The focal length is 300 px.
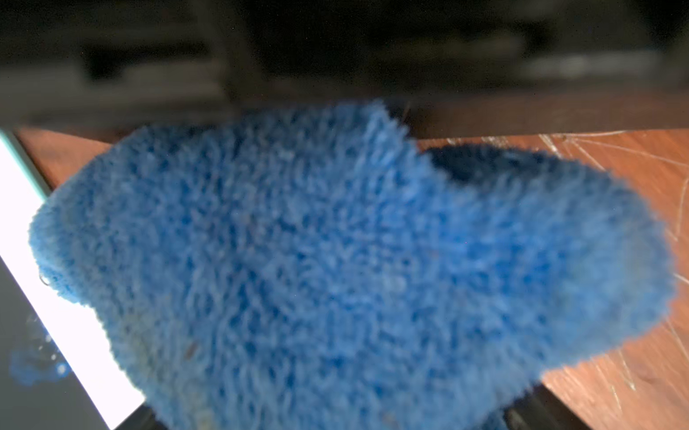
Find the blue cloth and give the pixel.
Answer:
(348,270)

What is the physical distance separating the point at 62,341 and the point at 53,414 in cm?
2.8

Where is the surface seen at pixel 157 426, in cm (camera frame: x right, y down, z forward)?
(-4.1, 4.4, 7.1)

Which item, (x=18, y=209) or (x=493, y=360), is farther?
(x=18, y=209)

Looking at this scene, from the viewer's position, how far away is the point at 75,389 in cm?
13.1

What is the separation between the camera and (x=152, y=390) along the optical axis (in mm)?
57

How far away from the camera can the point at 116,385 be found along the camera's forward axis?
127 mm

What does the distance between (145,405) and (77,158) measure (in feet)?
0.368

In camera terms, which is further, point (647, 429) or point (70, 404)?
point (70, 404)

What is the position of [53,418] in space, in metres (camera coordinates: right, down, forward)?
(-0.119, 0.077, 0.131)

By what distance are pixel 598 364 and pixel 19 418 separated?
0.756ft

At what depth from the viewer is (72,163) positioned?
13.4cm

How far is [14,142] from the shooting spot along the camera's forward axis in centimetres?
13.6

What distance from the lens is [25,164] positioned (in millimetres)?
134

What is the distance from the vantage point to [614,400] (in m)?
0.109

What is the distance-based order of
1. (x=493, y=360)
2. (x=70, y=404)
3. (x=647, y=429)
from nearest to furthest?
(x=493, y=360), (x=647, y=429), (x=70, y=404)

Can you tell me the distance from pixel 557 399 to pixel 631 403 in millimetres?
71

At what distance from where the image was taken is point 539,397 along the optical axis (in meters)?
0.071
